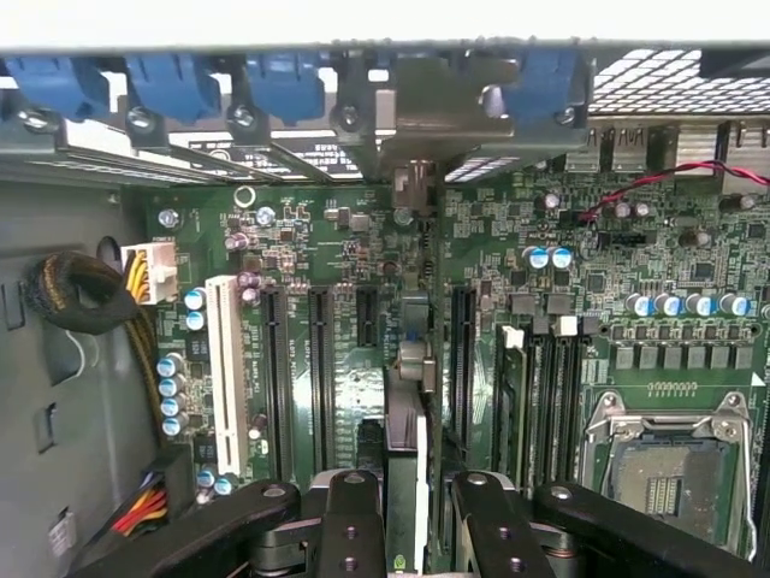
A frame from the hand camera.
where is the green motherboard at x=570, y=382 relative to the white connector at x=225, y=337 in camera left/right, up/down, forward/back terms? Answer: 14.8 centimetres right, then 2.0 centimetres down, then 1.0 centimetres forward
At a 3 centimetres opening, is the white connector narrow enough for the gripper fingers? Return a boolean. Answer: true
